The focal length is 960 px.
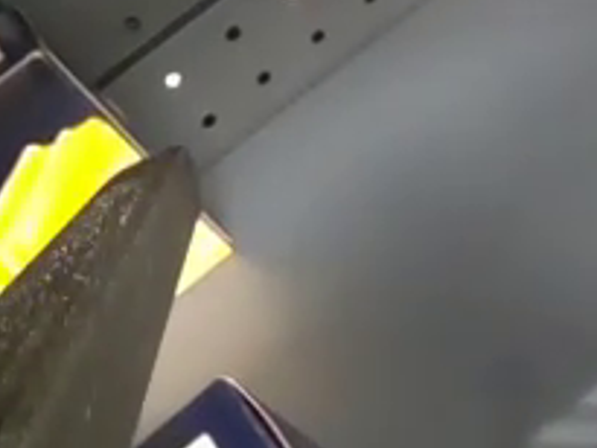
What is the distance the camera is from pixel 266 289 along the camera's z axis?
0.32m

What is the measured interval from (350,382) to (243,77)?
121mm

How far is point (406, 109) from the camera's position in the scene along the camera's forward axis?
1.103ft

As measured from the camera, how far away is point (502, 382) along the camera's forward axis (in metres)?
0.27

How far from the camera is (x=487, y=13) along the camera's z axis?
344mm

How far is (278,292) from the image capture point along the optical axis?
0.32 metres

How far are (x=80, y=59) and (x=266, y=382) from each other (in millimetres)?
119

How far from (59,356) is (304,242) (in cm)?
23.1

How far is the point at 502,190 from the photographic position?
0.989 feet

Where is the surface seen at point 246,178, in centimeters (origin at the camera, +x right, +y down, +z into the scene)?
(-1.7, -1.6, 34.9)

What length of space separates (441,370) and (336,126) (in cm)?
10.7

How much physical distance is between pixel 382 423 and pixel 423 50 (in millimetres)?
142

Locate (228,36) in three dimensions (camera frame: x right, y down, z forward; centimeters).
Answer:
(-2.2, -6.5, 34.0)

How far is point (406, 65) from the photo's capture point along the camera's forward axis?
13.66 inches

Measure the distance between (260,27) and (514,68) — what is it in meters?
0.09

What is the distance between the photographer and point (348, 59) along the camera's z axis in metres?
0.36

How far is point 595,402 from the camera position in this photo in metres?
0.25

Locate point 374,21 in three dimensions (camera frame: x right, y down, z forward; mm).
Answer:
(29, -75, 356)
